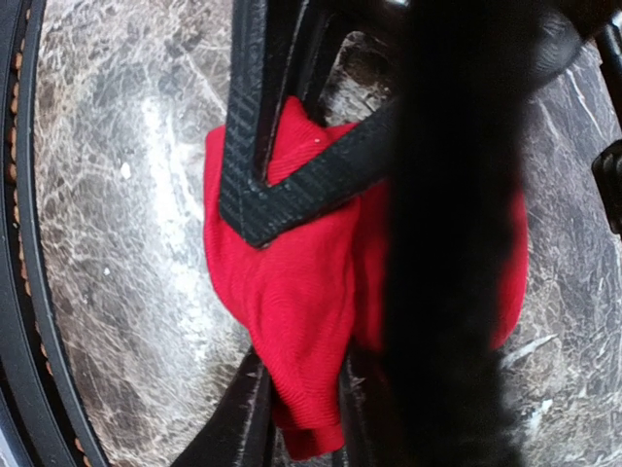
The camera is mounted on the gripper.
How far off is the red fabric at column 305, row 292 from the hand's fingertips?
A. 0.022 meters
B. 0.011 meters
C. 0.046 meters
A
